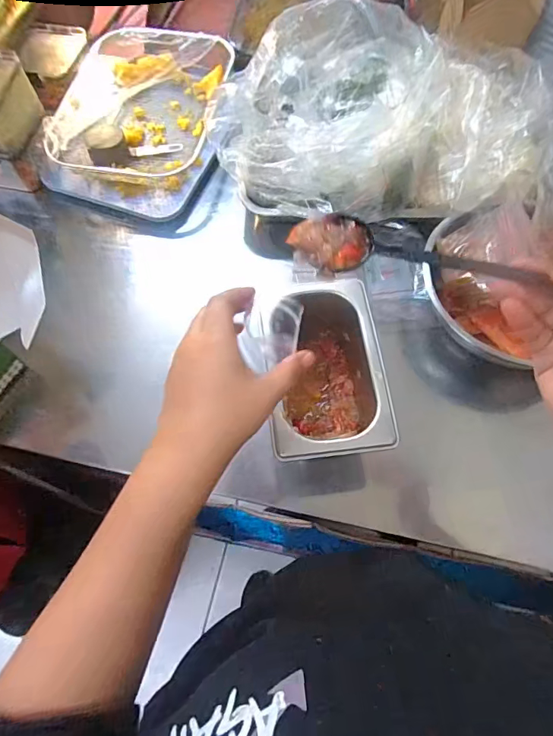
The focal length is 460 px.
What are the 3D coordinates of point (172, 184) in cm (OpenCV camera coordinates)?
(-14.0, -24.7, 62.2)

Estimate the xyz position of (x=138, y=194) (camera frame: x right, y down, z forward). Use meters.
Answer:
(-0.186, -0.234, 0.623)

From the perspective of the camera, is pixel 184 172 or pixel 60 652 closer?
pixel 60 652

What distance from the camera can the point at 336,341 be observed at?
520 millimetres

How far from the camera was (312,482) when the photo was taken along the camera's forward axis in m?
0.577

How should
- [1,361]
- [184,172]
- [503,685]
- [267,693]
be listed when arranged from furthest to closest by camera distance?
[184,172]
[1,361]
[503,685]
[267,693]

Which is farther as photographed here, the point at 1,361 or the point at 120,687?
the point at 1,361

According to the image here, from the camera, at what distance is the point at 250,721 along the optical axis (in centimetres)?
21.0

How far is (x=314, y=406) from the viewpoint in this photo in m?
0.501

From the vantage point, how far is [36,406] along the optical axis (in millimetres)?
576

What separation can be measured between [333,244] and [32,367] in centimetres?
41.3

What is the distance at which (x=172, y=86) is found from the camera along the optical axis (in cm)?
70.2

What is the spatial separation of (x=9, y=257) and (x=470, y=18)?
2.141ft

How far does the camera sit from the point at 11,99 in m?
0.558

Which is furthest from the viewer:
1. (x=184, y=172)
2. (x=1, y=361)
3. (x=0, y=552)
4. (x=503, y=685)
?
(x=184, y=172)

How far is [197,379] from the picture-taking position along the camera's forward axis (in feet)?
0.965

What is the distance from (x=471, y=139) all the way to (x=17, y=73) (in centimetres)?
53.7

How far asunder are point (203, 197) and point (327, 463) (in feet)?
1.326

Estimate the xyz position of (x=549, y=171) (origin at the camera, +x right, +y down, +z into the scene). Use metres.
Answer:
(0.332, -0.239, 0.561)

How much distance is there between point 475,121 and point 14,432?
63.3 centimetres

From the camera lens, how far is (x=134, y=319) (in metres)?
0.708

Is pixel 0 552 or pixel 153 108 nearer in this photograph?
pixel 0 552

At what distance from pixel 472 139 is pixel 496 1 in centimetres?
25.4
